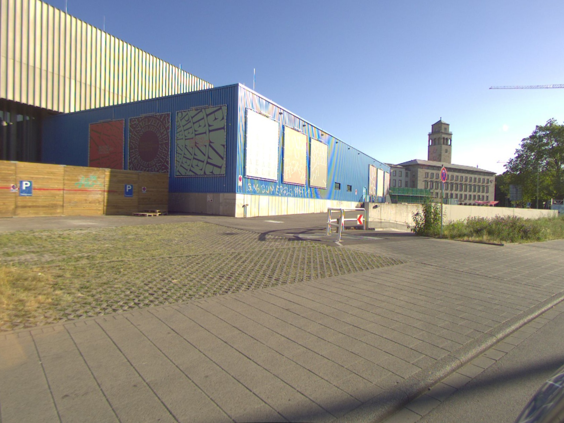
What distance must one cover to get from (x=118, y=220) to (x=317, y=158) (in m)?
21.4

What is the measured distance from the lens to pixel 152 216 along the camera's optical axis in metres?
18.5

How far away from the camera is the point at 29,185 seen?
1632cm

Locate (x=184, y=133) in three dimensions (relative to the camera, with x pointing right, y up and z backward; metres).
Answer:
(-6.66, 5.12, -23.75)

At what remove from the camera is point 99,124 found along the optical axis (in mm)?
28034

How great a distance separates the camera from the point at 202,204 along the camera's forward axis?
23150mm

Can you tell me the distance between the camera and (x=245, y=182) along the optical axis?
2287 cm

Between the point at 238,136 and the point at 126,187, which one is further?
the point at 238,136

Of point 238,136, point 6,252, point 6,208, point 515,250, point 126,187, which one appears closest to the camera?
point 6,252

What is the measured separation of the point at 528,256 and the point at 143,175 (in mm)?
18912

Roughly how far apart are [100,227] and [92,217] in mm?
4809

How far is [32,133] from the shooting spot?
3289 centimetres

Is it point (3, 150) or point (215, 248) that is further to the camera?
point (3, 150)

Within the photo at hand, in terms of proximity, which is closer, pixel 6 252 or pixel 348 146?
pixel 6 252

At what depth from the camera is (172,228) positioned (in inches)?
520

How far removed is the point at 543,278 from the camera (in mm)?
7292

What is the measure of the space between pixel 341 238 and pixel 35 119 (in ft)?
112

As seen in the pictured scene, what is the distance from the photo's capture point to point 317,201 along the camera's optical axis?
33739 millimetres

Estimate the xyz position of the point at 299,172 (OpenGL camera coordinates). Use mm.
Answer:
(1518, 3199, -29921)

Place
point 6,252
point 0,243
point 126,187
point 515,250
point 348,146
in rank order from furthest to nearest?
1. point 348,146
2. point 126,187
3. point 515,250
4. point 0,243
5. point 6,252

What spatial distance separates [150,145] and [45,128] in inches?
557

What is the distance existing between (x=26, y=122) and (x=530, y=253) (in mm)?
38037

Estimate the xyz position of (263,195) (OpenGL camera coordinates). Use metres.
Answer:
(-1.29, 1.10, -24.83)
